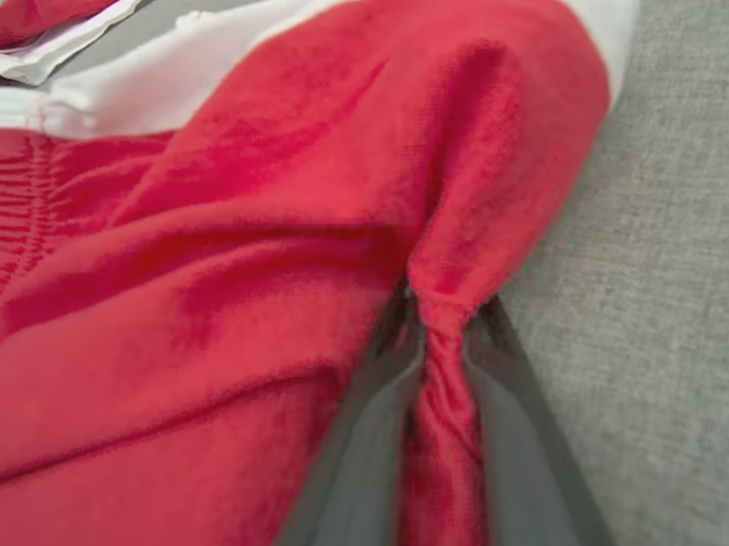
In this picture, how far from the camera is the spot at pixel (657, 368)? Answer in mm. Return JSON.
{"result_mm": 77}
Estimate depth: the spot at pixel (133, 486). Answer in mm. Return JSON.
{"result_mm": 84}
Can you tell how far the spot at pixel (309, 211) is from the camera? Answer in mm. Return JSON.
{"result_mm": 91}
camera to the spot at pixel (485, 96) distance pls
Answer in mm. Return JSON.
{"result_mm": 76}
